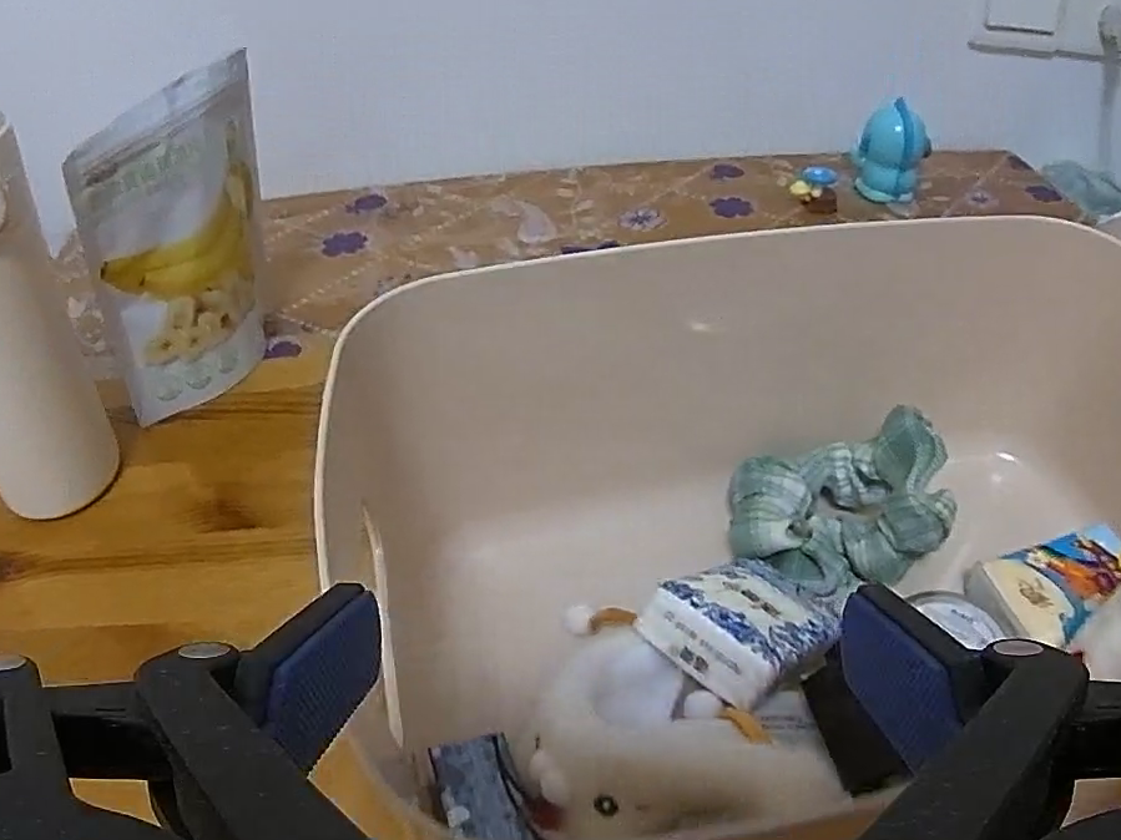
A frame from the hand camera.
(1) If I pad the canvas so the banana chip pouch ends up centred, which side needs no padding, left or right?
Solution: right
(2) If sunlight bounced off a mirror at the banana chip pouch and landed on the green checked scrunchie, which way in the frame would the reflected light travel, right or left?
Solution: right
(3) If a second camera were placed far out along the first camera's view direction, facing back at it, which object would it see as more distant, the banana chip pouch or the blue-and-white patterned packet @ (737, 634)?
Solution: the blue-and-white patterned packet
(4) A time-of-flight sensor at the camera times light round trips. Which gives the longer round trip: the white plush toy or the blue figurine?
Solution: the blue figurine
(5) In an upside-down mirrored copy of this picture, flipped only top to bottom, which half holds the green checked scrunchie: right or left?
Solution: right
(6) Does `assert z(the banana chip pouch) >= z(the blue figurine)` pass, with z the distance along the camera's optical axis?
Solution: no
